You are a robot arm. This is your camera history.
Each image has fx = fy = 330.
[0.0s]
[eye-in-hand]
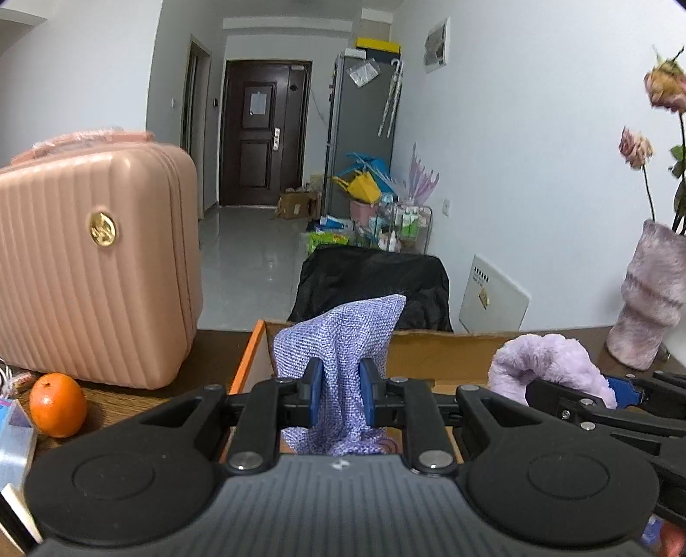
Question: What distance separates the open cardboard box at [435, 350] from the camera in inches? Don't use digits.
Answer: Thirteen inches

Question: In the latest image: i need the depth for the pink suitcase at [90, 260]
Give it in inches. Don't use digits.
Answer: Eight inches

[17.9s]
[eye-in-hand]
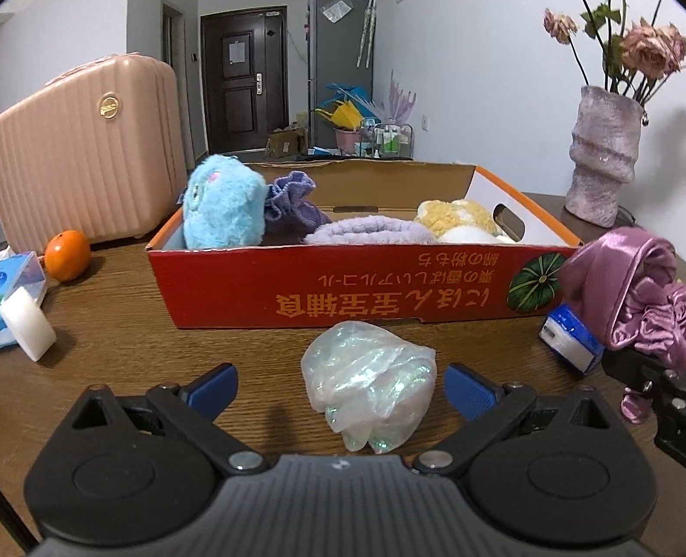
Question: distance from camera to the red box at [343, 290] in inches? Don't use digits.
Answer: Eight inches

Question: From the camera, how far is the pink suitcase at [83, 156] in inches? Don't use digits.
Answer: Eleven inches

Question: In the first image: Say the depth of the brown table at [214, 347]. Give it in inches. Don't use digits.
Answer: Fourteen inches

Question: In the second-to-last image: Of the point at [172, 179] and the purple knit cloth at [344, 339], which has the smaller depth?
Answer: The purple knit cloth at [344, 339]

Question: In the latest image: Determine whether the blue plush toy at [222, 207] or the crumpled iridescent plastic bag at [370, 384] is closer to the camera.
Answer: The crumpled iridescent plastic bag

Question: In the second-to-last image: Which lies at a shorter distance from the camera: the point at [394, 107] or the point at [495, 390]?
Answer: The point at [495, 390]

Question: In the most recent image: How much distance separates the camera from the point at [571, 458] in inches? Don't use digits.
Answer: Two inches

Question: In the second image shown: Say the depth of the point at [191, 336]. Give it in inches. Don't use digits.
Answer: Nine inches

